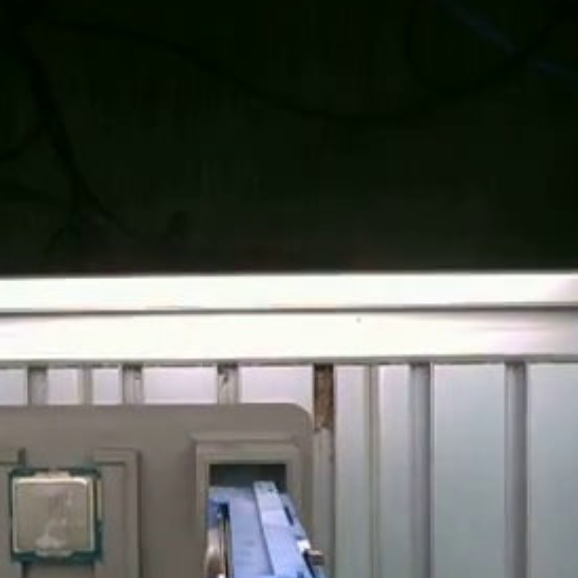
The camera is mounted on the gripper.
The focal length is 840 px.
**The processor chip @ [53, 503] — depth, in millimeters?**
329 mm

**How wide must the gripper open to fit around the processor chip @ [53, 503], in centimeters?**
3.5 cm

